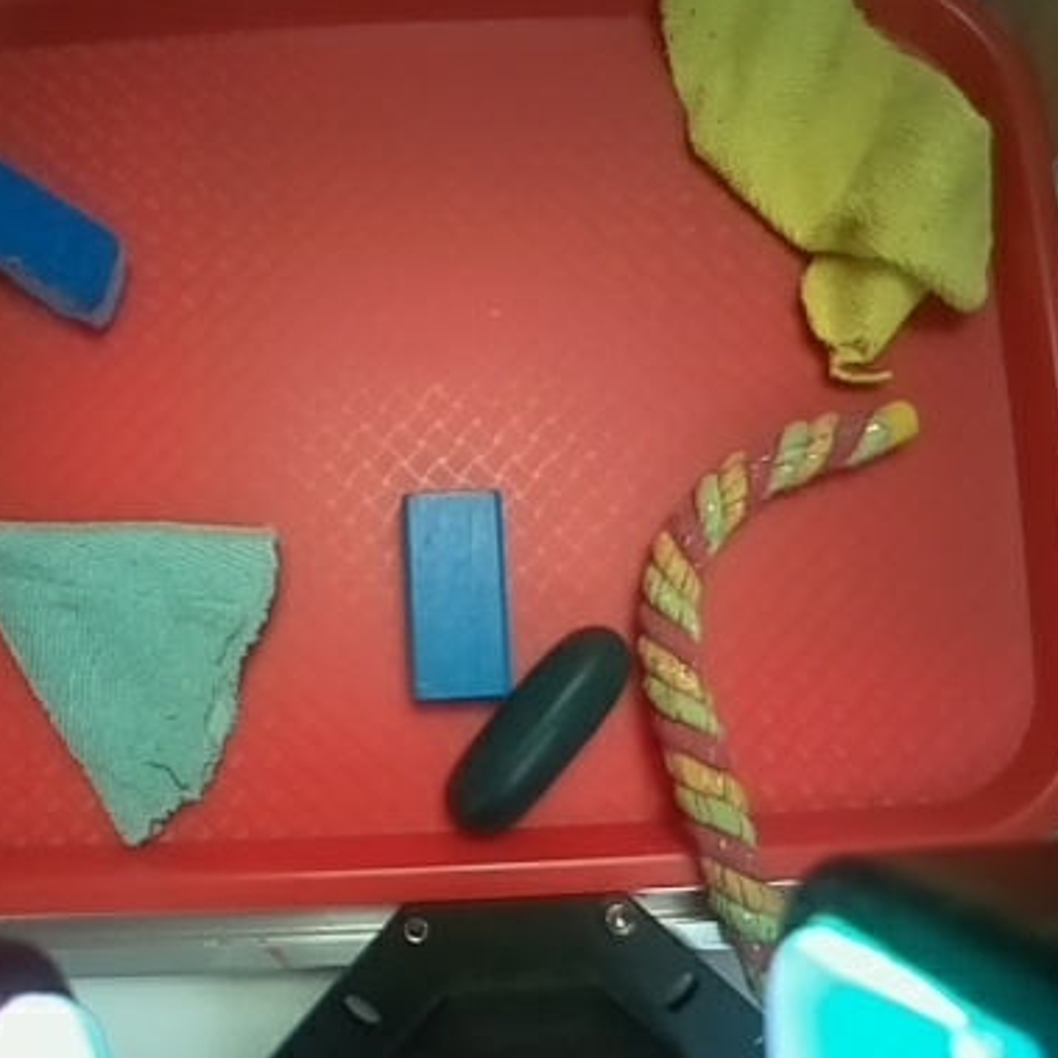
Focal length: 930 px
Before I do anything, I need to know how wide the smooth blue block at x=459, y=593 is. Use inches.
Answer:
1.2 in
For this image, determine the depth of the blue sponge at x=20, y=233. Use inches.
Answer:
10.8 in
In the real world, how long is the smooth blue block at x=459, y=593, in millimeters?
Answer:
64 mm
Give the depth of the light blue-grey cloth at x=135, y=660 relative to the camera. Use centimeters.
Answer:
27.5 cm
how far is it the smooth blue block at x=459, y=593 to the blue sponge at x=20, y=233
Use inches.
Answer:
6.9 in
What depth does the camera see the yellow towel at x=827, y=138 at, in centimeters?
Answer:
29.1 cm
